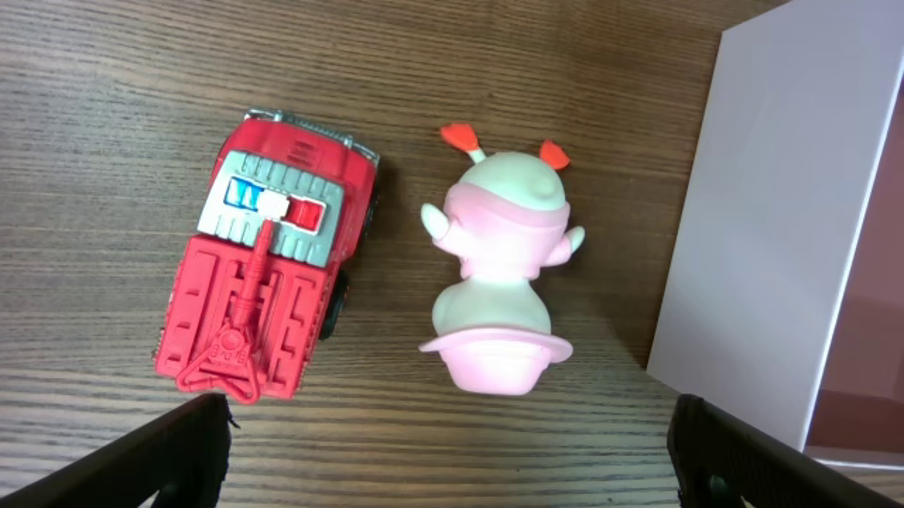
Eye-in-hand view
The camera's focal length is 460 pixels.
If the image were rotated 180 degrees, which side of the red car would the pink toy be on, right or left? Return JSON.
Answer: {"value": "left"}
A horizontal scan of the image sees the red car before the pink toy. At which edge, left or right, does the scan finish? Return JSON.
Answer: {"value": "right"}
